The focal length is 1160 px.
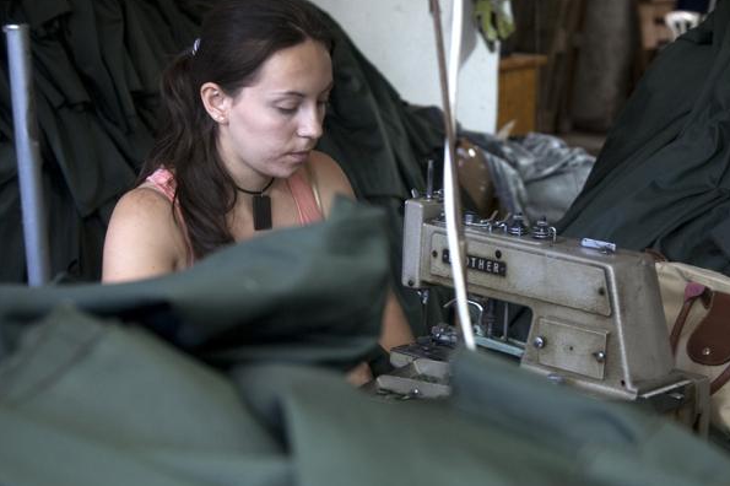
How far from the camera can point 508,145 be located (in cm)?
451

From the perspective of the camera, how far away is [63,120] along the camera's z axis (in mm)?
3262

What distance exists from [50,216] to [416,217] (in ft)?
4.91

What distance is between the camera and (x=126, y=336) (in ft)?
2.59

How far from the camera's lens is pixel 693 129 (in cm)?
277

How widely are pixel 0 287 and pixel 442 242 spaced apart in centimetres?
121

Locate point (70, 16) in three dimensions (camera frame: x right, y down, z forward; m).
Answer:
(-0.83, -0.64, 3.29)

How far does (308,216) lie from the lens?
235cm

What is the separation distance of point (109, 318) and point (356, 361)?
187 millimetres

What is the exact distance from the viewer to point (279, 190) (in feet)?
7.69

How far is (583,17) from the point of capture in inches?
331

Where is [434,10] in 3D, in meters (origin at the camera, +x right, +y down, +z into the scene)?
(0.07, -0.22, 1.10)

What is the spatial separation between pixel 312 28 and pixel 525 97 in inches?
153

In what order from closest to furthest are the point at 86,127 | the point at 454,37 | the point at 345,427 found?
the point at 345,427 < the point at 454,37 < the point at 86,127

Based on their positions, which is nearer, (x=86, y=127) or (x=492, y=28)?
(x=86, y=127)

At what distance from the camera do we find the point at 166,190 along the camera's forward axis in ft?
7.09

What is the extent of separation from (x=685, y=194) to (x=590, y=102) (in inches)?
240

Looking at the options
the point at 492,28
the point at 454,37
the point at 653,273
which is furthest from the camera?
the point at 492,28

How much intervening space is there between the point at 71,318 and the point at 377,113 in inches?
123

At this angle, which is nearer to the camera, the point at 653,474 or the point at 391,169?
the point at 653,474

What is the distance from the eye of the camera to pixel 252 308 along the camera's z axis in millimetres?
825

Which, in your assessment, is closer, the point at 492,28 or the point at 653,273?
the point at 653,273

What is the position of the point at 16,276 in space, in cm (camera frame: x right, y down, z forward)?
(-97, 9, 325)
